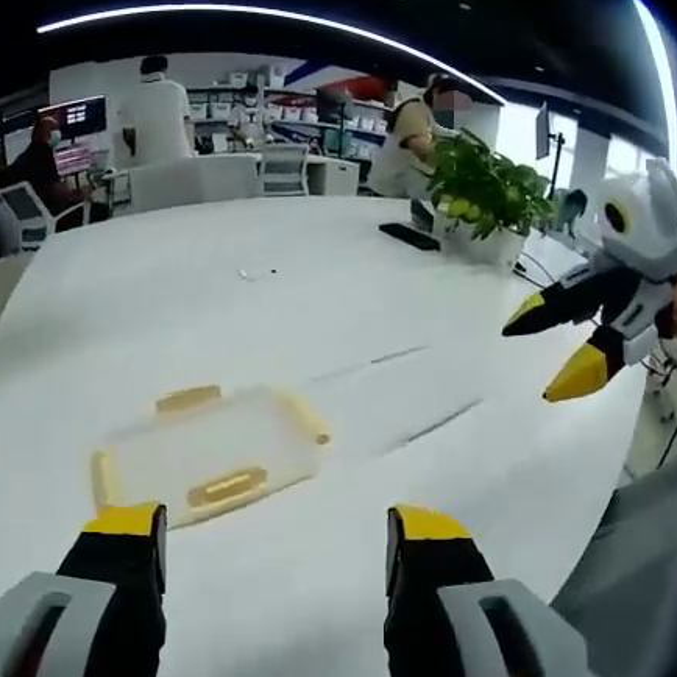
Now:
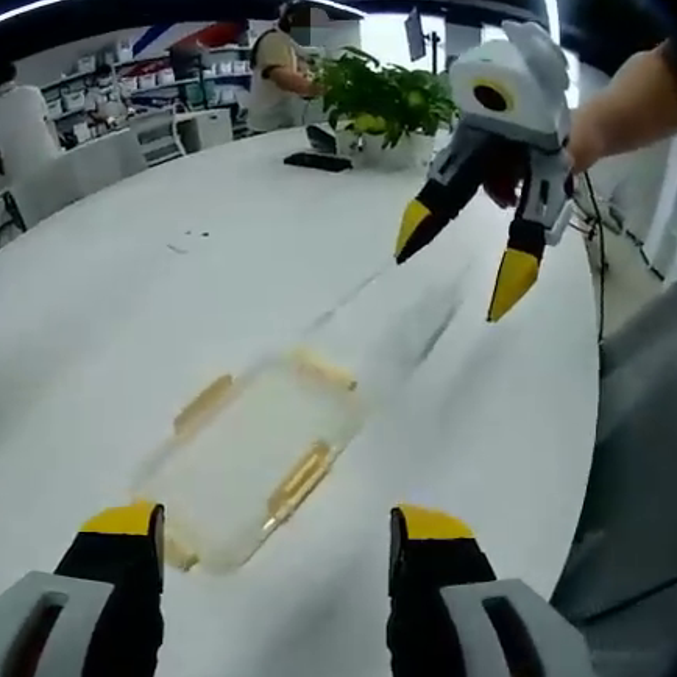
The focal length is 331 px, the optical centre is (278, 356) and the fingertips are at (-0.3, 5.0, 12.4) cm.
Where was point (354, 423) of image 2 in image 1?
[308, 471]
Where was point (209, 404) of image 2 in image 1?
[193, 404]
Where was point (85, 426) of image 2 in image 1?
[92, 384]
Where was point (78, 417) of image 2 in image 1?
[92, 376]
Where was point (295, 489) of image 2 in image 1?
[218, 495]
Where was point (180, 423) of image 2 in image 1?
[161, 406]
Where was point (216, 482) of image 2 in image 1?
[164, 465]
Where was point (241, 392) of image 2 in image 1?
[227, 406]
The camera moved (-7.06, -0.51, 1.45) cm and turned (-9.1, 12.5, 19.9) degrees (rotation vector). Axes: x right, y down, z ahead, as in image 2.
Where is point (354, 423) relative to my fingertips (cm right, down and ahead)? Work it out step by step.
Match in image 1: (308, 471)
Lens distortion: small
Without the rotation = (308, 471) rotated by (9.1, -12.5, -19.9) degrees = (264, 411)
Shift in x = 264 - 354 = -90 px
Pixels from centre = 264 - 278 = -14 px
Depth = (focal length · move right - pixels from centre · move ahead) / shift = (331 · (-7.06) - (-14) · 1.45) / (-90) = (-2336.86 - (-20.3)) / (-90) = -2316.56 / (-90) = 25.7 cm
Right of the camera ≈ 6.2 cm
Down from the camera ≈ 5.4 cm
From the fingertips = (right, down, depth) - fingertips = (6.2, 5.4, 25.7) - (-0.3, 5.0, 12.4) = (6.5, 0.4, 13.3) cm
Between the fingers? no
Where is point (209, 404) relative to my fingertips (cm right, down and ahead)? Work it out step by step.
Match in image 1: (193, 404)
Lens distortion: small
Without the rotation = (193, 404) rotated by (9.1, -12.5, -19.9) degrees = (128, 394)
Shift in x = 128 - 209 = -81 px
Pixels from centre = 128 - 278 = -150 px
Depth = (focal length · move right - pixels from centre · move ahead) / shift = (331 · (-7.06) - (-150) · 1.45) / (-81) = (-2336.86 - (-217.5)) / (-81) = -2119.36 / (-81) = 26.2 cm
Right of the camera = (x - centre x) · depth / focal length = (209 - 278) · 26.2 / 331 = -5.5 cm
Down from the camera = (y - centre y) · depth / focal length = (404 - 356) · 26.2 / 331 = 3.8 cm
From the fingertips = (right, down, depth) - fingertips = (-5.5, 3.8, 26.2) - (-0.3, 5.0, 12.4) = (-5.2, -1.2, 13.8) cm
Between the fingers? no
